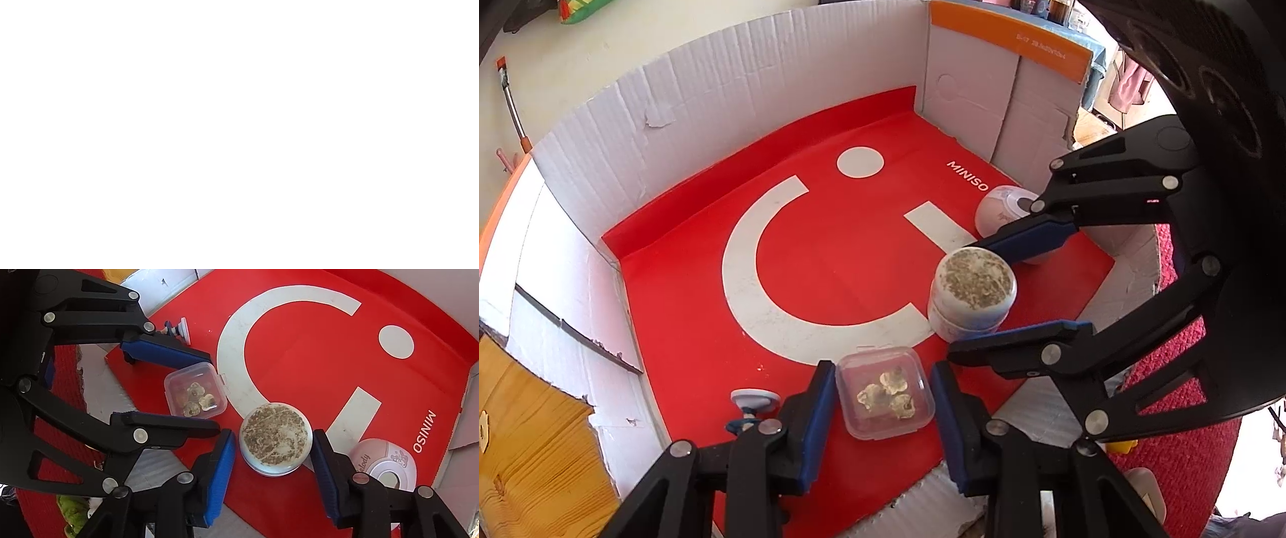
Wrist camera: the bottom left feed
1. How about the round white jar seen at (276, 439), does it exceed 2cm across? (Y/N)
Y.
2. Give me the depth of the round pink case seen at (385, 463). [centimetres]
Approximately 9.4cm.
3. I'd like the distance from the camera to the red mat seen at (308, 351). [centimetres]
Approximately 15.6cm.
